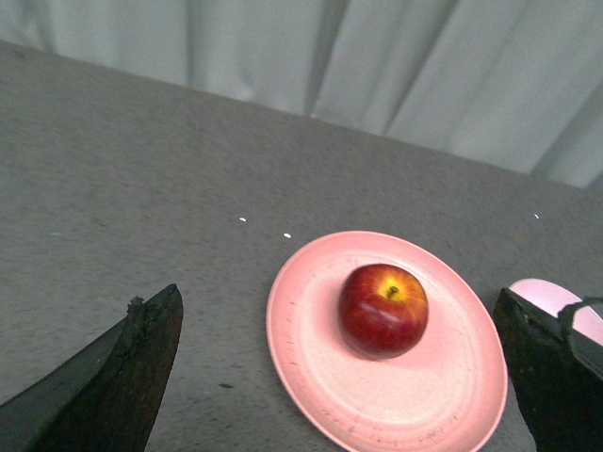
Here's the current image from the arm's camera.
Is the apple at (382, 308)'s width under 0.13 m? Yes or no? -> yes
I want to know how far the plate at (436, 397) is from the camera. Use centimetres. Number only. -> 33.3
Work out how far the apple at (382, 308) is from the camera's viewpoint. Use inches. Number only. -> 11.7
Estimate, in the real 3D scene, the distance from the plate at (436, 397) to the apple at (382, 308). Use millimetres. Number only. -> 110
